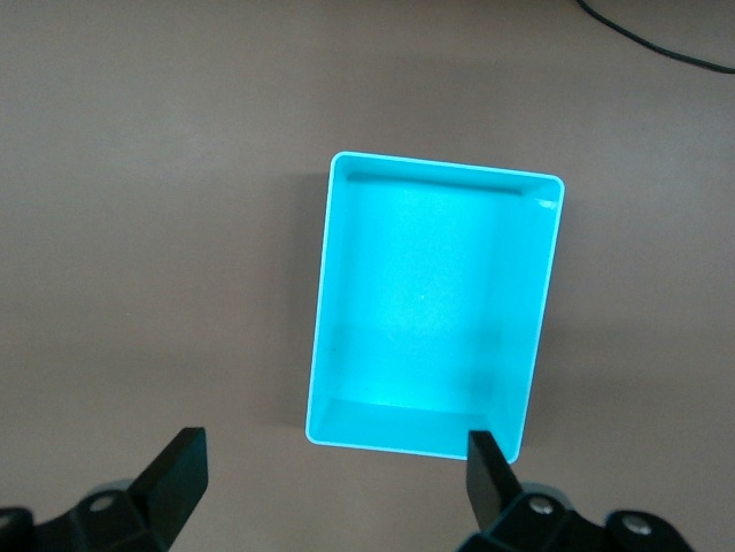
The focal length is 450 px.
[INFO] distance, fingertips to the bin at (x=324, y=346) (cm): 36.1
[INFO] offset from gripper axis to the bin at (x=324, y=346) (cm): 4.0 left, 6.2 down
